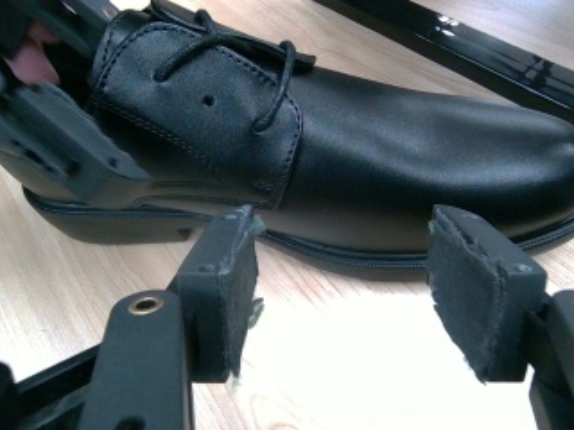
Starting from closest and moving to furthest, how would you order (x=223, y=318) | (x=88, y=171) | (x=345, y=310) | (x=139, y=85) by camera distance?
(x=223, y=318) → (x=88, y=171) → (x=139, y=85) → (x=345, y=310)

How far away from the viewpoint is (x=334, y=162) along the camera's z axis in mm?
145

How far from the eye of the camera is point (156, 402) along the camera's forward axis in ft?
0.161

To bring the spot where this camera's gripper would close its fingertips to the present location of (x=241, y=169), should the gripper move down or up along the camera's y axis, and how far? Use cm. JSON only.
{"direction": "up", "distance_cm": 2.4}

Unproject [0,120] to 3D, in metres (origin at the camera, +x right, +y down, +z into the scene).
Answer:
(-0.071, -0.024, 0.101)

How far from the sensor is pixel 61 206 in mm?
191

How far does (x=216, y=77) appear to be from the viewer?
0.142 m

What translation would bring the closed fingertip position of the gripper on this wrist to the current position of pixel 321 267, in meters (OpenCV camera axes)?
(0.001, 0.019, 0.078)

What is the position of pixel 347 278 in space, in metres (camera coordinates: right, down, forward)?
(0.029, 0.031, 0.188)

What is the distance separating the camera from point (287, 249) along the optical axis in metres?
0.187

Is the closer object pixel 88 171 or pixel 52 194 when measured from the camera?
pixel 88 171

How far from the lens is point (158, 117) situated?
13.7 cm

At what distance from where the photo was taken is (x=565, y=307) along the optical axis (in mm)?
62

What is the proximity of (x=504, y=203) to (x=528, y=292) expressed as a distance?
0.093 m

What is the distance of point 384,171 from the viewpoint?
5.72 inches

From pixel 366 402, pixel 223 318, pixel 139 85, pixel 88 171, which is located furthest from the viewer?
pixel 366 402

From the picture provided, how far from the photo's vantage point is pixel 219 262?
0.072 metres

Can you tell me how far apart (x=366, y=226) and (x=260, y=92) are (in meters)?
0.068

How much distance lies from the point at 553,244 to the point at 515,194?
41 millimetres

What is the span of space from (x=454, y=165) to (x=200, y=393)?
145mm

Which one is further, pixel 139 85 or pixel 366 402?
pixel 366 402

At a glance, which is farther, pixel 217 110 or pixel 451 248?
pixel 217 110

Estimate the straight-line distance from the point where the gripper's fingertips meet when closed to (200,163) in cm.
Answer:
6.5

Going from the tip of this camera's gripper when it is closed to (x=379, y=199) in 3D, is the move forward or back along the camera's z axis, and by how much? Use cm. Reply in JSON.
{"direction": "forward", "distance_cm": 3.9}

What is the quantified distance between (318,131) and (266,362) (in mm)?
104

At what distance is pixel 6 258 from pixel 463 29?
315mm

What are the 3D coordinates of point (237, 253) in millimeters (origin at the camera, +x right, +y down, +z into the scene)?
(-9, 8, 77)
